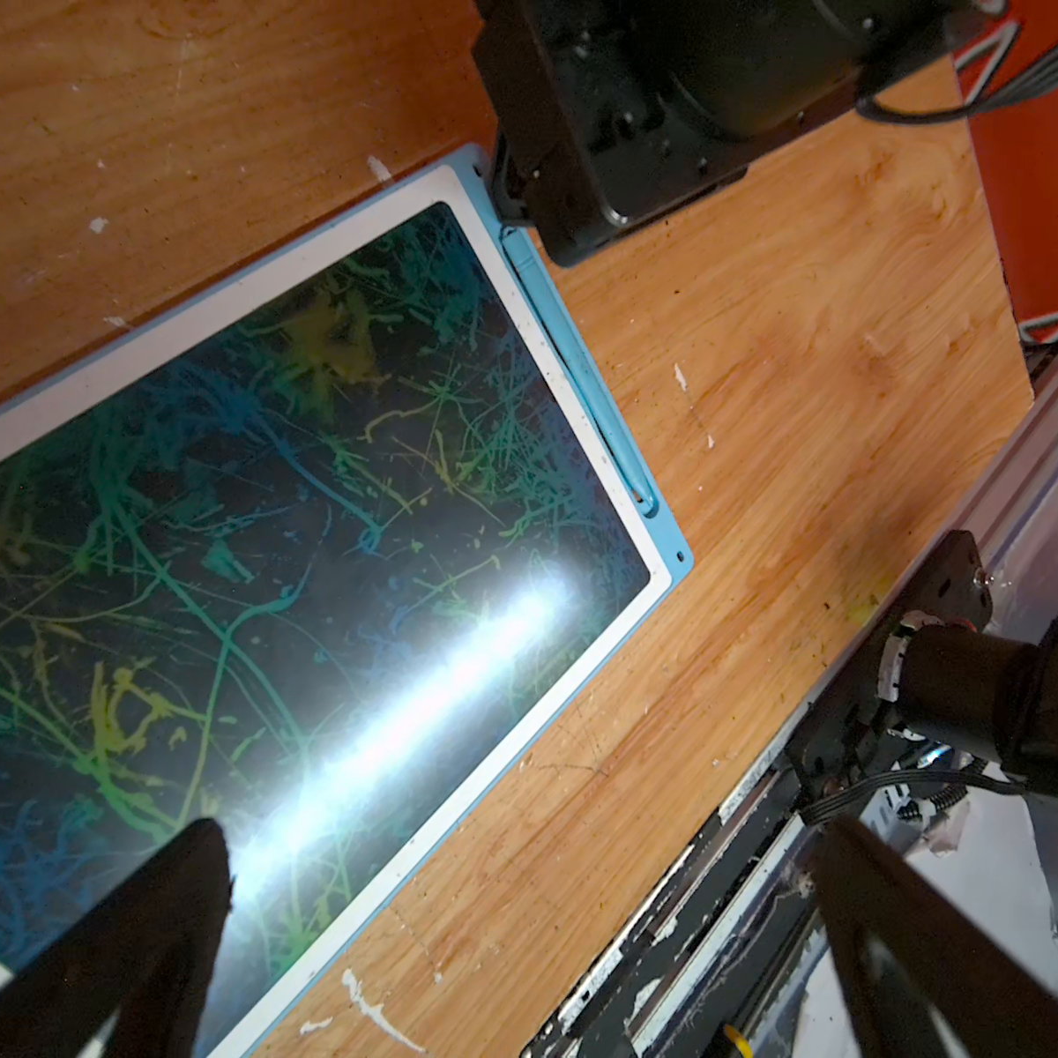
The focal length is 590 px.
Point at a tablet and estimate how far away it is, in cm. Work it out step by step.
Pixel: (252, 585)
Edges: (1, 406), (322, 972)
Apparent size = sqrt((322 - 1)^2 + (972 - 406)^2) = 651 px
Actual size: about 19.5 cm
Depth = focal length * actual size / apparent size = 590 * 19.5 / 651 = 17.7 cm
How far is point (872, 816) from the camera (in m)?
0.365
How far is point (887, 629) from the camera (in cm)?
35.7
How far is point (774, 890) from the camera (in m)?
0.322
